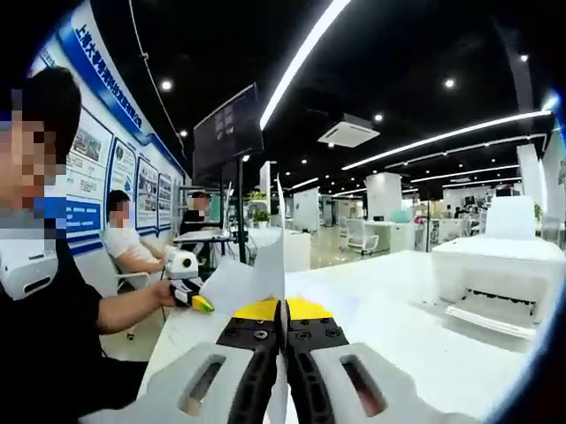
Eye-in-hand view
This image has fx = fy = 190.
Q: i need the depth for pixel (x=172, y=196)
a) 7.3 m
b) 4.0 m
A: b
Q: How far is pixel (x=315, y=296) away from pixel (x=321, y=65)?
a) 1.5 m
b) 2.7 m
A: b
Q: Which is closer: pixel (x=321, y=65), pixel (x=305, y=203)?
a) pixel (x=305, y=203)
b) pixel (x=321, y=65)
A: b
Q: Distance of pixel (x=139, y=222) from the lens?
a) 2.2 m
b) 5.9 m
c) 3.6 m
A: a
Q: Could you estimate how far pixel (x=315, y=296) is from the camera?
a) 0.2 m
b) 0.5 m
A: b
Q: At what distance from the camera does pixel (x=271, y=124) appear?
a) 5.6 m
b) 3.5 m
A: b
